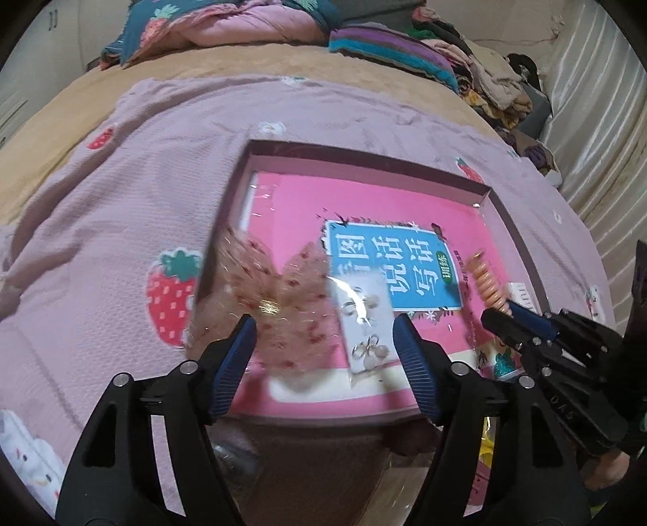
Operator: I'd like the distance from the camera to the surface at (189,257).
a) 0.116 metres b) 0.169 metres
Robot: b)
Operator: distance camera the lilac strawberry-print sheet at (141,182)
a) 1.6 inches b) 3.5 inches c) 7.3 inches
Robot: c)
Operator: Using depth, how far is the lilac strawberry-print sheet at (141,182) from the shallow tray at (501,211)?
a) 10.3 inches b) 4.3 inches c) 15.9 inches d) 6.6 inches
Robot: c)
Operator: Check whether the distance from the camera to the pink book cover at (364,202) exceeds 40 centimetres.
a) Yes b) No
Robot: b)
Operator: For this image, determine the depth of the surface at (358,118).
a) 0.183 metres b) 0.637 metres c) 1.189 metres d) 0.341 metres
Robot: d)
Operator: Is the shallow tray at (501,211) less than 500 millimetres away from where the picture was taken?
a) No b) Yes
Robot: b)
